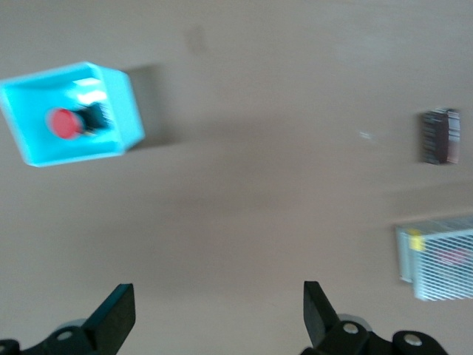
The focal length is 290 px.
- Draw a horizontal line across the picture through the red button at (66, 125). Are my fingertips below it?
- yes
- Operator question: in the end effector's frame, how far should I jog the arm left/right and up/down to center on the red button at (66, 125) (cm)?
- left by 20.2 cm, then up by 11.4 cm
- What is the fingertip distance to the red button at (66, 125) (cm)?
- 30.4 cm
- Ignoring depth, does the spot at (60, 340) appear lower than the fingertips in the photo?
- yes
